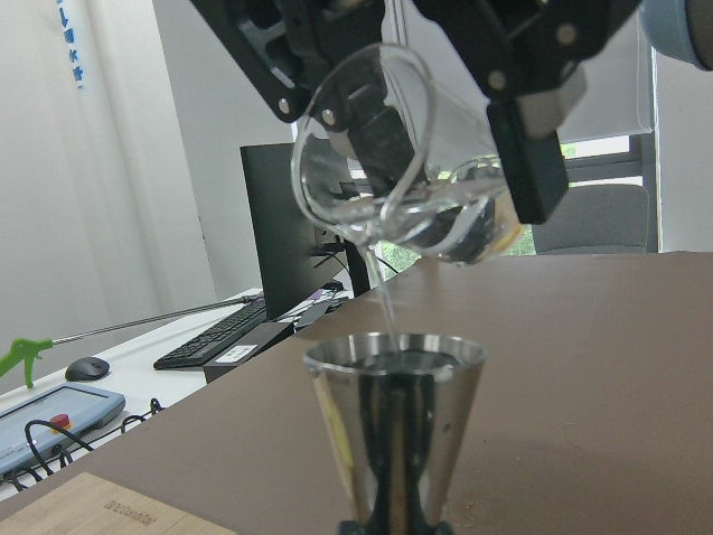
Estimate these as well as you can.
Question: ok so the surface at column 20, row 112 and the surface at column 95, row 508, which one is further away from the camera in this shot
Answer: The surface at column 20, row 112.

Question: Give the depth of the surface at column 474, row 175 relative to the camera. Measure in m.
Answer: About 0.15 m.

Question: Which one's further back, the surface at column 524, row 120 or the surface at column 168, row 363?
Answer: The surface at column 168, row 363.

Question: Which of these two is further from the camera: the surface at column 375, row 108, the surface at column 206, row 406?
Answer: The surface at column 206, row 406.

